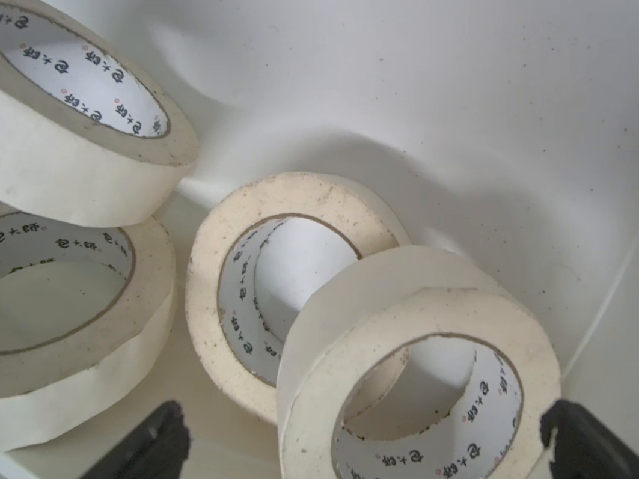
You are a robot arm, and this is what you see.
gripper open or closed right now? The gripper is open, with its two dark fingers well apart.
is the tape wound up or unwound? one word Wound
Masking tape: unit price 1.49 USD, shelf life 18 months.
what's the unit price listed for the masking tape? 1.49 USD
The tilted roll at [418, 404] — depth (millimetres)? about 225 millimetres
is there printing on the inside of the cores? Yes, there are dark printed characters on the white inner cores.
